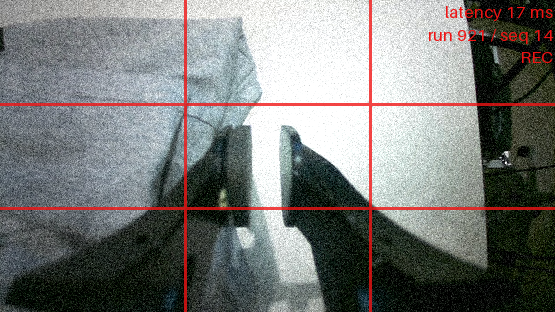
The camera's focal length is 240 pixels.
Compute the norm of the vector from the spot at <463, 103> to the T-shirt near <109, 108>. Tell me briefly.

35.9 cm

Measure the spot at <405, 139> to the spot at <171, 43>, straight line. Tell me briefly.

It's about 23.9 cm.

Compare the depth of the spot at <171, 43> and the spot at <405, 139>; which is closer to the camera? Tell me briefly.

The closer one is the spot at <171, 43>.

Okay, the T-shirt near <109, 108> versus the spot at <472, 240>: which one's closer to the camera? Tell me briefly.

It looks like the T-shirt near <109, 108> is nearer.

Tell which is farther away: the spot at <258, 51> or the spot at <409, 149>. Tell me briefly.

The spot at <409, 149> is further.

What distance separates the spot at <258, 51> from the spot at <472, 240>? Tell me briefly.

Best guess: 31.7 cm.

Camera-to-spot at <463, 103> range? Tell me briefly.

It's about 28.2 cm away.

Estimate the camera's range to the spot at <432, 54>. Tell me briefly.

I'd estimate 27.4 cm.

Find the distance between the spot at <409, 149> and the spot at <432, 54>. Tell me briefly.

roughly 11.9 cm

